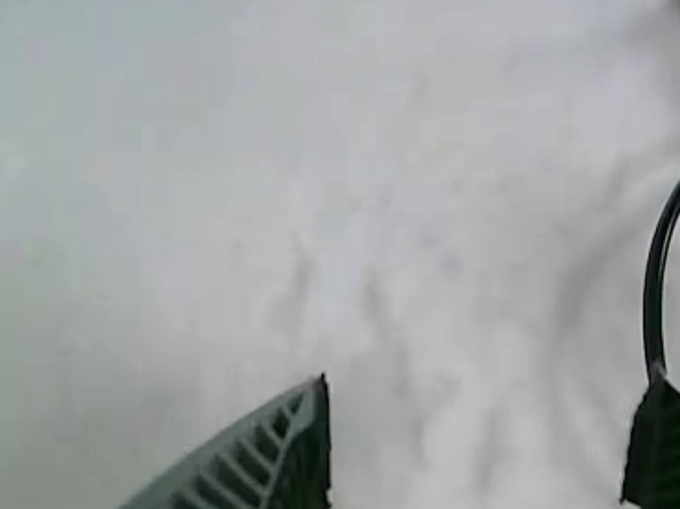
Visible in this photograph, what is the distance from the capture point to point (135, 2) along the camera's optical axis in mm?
308

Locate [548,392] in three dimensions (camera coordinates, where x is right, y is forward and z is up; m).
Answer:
(0.053, 0.207, -0.035)

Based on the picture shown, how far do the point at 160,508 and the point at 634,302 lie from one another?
0.513 feet

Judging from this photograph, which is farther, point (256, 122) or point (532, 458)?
point (256, 122)

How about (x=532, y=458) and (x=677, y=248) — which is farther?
(x=677, y=248)

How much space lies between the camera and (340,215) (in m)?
0.245

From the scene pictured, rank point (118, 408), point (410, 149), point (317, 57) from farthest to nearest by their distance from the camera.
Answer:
1. point (317, 57)
2. point (410, 149)
3. point (118, 408)

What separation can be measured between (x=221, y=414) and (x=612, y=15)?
17.9 centimetres

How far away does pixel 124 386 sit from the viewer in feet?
0.741

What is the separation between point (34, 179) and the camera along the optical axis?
269 millimetres

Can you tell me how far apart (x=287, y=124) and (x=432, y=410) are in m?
0.107

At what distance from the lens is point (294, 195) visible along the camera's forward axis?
251 millimetres

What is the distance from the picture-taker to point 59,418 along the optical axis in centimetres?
22.4

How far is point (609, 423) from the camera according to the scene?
7.91 inches

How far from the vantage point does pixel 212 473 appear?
103 mm

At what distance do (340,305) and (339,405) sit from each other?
0.029 meters

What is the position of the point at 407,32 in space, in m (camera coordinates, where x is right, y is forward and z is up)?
(0.023, 0.281, 0.076)

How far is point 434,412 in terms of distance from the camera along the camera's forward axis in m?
0.209

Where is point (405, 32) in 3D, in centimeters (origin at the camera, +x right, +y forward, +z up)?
(2.2, 28.1, 7.6)

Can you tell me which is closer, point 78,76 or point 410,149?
point 410,149

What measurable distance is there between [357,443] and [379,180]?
0.266ft

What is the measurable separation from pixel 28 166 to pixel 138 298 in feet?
0.222

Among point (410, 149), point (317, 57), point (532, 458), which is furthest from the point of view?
point (317, 57)
